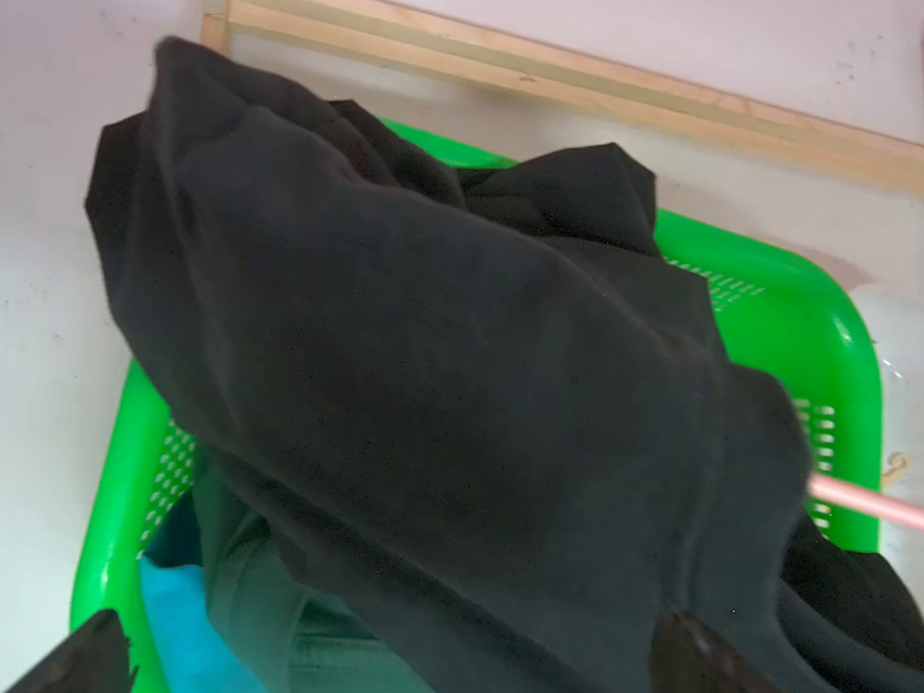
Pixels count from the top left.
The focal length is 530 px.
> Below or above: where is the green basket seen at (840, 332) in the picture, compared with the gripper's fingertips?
In the picture, the green basket seen at (840, 332) is above the gripper's fingertips.
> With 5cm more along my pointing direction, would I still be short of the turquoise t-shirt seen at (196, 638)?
yes
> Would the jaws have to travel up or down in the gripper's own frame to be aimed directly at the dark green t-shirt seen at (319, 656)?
It's down.
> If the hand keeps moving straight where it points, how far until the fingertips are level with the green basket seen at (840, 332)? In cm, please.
I'd say 20.5cm.
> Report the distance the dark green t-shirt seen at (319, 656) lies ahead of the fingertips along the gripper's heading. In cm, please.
5.2cm more.
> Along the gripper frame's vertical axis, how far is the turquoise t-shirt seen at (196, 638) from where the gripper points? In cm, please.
It's 10.0cm down in the gripper's frame.
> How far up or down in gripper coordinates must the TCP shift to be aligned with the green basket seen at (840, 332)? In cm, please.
The gripper should go 4.3cm down.
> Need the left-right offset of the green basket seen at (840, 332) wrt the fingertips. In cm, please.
25.5cm right, roughly.
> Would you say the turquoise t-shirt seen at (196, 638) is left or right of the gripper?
The answer is left.
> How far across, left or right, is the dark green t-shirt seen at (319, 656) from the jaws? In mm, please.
21mm left, roughly.
